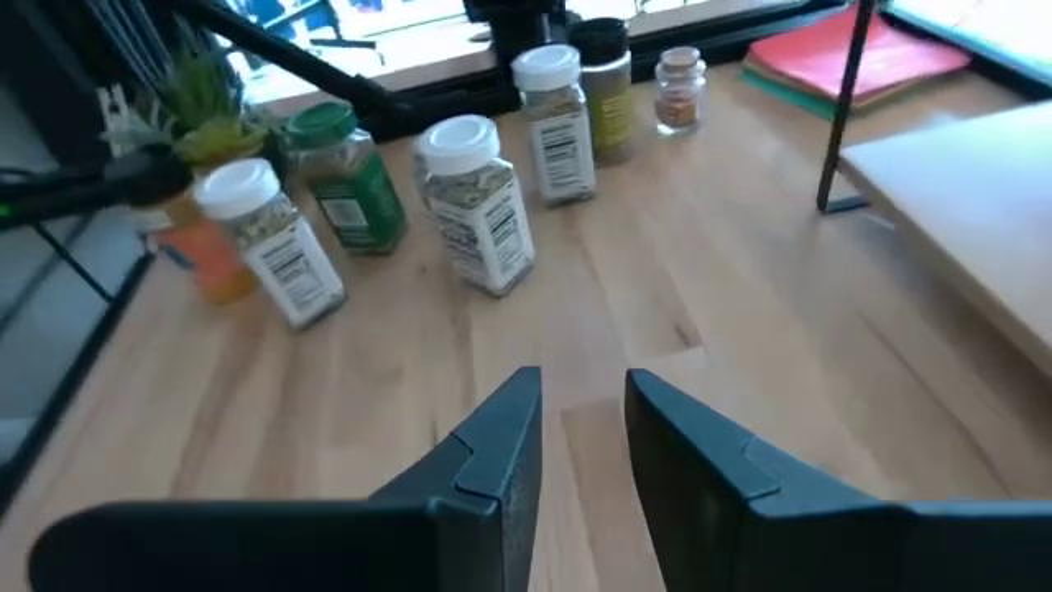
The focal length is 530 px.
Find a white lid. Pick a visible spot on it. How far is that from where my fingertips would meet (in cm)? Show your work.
Where the fingertips would meet: at (587, 390), depth ≈ 10.9 cm
White lid: at (546, 68), depth ≈ 34.3 cm
Ahead = object depth - fingertip depth = 34.3 - 10.9 = 23.4 cm
Right of the fingertips ≈ -0.3 cm
Down from the fingertips ≈ -16.8 cm
Distance = √(ahead² + right² + down²) = √(23.4² + (-0.3)² + (-16.8)²) = 28.8 cm
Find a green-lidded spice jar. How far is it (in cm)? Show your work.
Position in the image: (341, 163)
Opposite edges: (312, 107), (384, 252)
Span in the image = √((384 - 312)² + (252 - 107)²) = 162 px
Actual span ≈ 11.1 cm
Depth = focal length × actual span / span in the image = 530 × 11.1 / 162 = 36.3 cm
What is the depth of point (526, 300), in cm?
34.9
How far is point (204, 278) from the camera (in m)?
0.383
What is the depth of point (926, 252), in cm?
27.4
